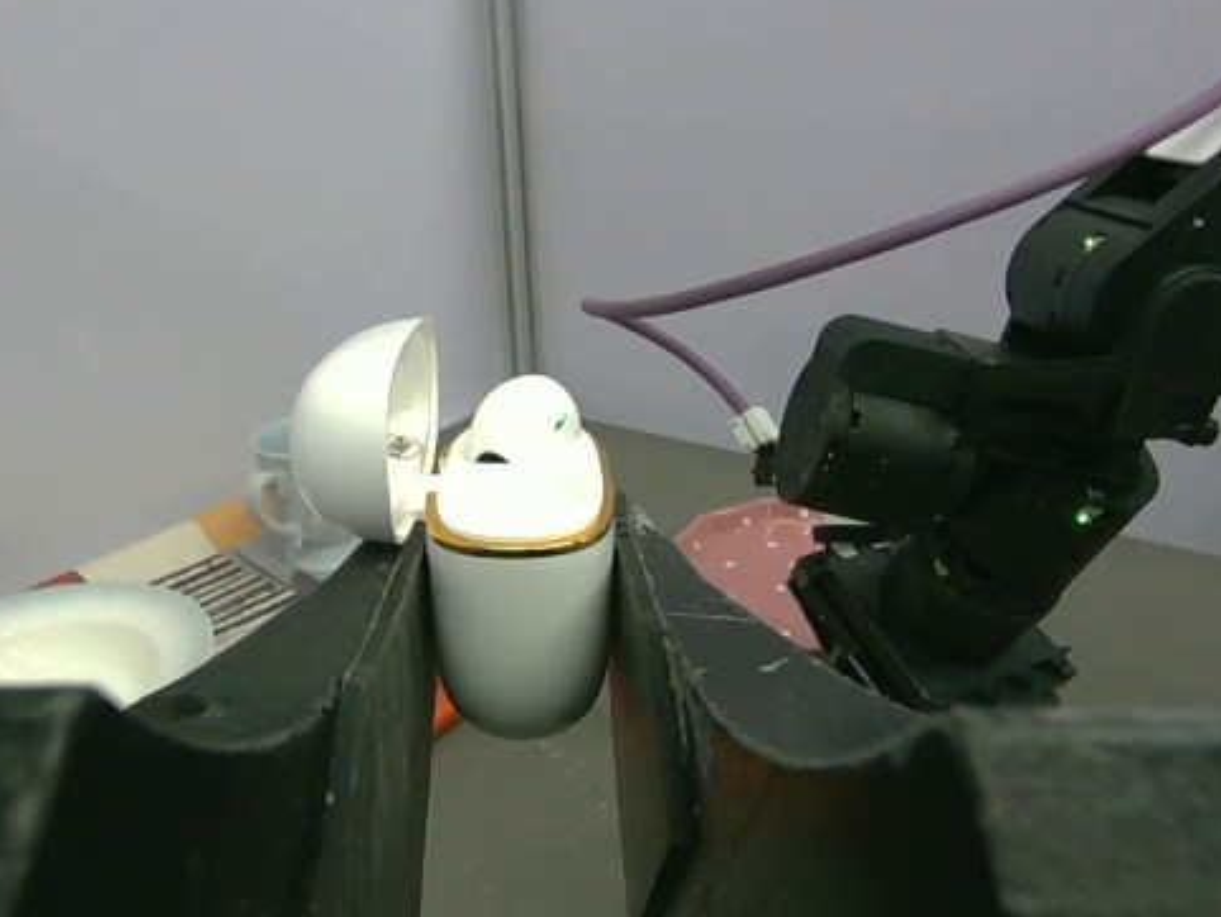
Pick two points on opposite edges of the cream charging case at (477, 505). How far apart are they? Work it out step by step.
Physical span ≈ 5.1 cm
Endpoints: (357, 335), (601, 681)
Span in the image = √((601 - 357)² + (681 - 335)²) = 423 px
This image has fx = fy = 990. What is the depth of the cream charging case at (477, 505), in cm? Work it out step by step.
Depth = focal length · physical span / span in the image = 990 · 5.1 / 423 = 11.9 cm
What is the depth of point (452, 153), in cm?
95.8
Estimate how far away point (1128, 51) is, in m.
0.649
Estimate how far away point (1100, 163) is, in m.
0.348
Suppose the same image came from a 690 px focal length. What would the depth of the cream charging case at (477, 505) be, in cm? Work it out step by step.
Depth = focal length · physical span / span in the image = 690 · 5.1 / 423 = 8.3 cm
